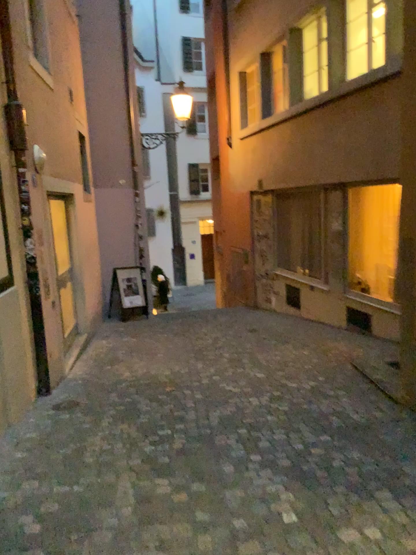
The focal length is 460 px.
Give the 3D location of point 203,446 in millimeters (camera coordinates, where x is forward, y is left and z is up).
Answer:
(3154, 23, -1196)

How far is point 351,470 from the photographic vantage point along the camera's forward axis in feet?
9.22

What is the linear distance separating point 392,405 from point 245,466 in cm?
156

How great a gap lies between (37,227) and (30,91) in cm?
145

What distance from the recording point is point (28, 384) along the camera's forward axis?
408 centimetres

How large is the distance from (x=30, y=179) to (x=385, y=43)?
3311 mm

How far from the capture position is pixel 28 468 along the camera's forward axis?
290cm

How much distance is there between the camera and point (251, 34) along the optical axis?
3264 mm

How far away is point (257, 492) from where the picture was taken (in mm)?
2553

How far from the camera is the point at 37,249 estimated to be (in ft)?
15.3

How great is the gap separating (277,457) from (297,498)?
1.65 feet

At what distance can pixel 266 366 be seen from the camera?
490 cm

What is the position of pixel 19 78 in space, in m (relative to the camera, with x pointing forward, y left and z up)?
(4.39, 1.78, 1.84)

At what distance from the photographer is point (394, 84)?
3699 millimetres

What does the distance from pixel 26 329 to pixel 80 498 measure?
2.05m

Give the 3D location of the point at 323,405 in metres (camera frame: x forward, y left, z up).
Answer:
(3.81, -0.95, -1.10)

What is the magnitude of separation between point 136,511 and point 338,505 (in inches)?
41.2

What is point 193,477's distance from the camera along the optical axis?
8.96 ft
